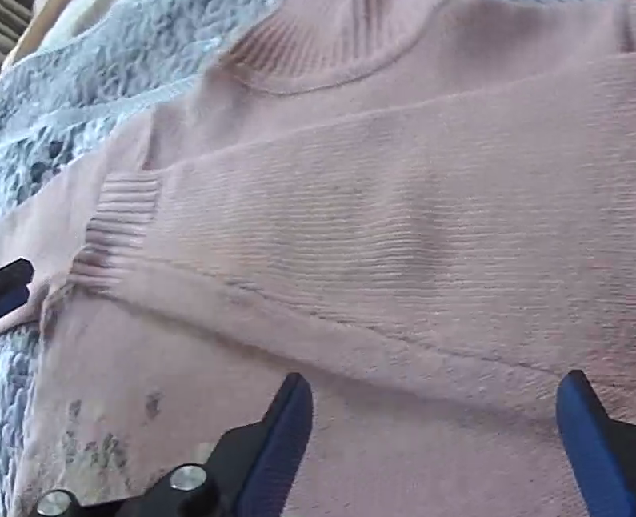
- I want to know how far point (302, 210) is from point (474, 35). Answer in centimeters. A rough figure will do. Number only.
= 12
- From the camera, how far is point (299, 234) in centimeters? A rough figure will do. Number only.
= 24
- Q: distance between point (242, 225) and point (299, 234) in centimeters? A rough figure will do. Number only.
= 4
